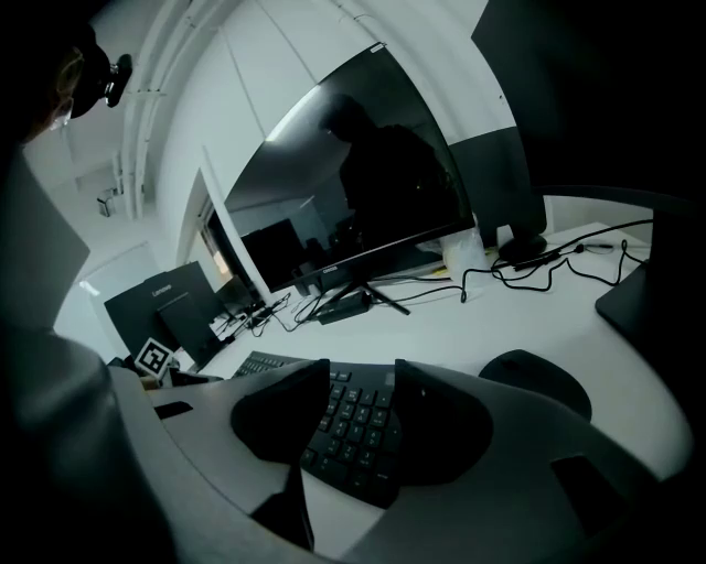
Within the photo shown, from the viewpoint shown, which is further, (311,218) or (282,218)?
(282,218)

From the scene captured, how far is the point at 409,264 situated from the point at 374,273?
10.6cm

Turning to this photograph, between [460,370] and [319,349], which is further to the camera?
[319,349]

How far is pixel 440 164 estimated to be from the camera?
211 mm

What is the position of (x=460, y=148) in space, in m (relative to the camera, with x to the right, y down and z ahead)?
(0.206, -0.265, 0.255)

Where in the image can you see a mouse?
[534, 381]

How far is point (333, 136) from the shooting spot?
24.6cm

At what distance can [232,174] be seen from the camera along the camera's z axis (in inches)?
26.35

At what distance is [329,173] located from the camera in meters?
0.286

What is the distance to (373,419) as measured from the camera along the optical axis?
0.136 m

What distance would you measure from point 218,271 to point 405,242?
2050 mm

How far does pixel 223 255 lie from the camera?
54.38 inches

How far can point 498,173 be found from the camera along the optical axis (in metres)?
0.246

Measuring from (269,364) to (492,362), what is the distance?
36.5 cm

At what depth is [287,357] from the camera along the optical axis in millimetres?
300

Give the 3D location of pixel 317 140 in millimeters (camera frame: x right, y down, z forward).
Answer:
(-80, -265, 260)

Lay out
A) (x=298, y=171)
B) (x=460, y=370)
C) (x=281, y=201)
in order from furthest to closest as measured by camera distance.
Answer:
1. (x=281, y=201)
2. (x=298, y=171)
3. (x=460, y=370)

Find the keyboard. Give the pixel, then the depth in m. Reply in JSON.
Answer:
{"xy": [348, 424], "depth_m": 0.140}

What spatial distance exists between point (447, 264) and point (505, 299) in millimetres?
132
